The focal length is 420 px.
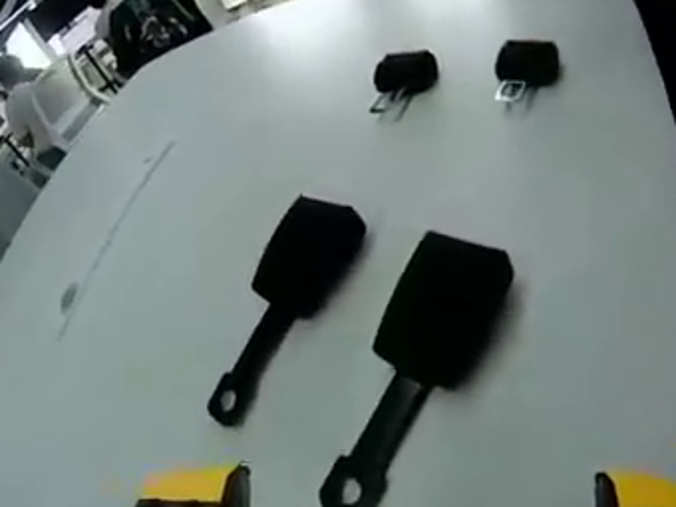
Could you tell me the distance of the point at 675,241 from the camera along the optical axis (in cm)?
18.2

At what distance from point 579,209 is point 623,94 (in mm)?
129

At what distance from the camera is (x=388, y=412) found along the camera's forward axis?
20.1 centimetres

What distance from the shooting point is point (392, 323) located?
20.2 centimetres

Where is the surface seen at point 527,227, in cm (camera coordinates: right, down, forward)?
(11.0, -1.6, 22.9)

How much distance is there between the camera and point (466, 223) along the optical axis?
24.9 cm

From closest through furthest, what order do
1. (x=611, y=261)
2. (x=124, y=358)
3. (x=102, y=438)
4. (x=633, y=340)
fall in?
1. (x=633, y=340)
2. (x=611, y=261)
3. (x=102, y=438)
4. (x=124, y=358)

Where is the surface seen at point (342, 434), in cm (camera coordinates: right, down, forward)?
(0.0, 9.5, 20.8)

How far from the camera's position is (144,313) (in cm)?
33.5

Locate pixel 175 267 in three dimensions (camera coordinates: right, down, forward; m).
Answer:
(-0.142, 0.011, 0.348)

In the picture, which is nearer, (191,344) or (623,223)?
(623,223)

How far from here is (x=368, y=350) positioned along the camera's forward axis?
0.229m

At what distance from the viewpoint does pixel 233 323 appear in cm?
28.4

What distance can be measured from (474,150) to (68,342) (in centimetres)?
42.5

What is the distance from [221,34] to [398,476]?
0.793 m

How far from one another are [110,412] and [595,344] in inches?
13.64

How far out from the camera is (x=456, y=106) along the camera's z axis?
1.038ft

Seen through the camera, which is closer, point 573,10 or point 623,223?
point 623,223

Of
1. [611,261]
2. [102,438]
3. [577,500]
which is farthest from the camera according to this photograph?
[102,438]

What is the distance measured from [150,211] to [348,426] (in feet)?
1.077

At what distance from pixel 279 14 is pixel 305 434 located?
0.671 meters

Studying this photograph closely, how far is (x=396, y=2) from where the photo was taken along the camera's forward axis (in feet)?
1.619

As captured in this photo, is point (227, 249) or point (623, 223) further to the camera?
point (227, 249)
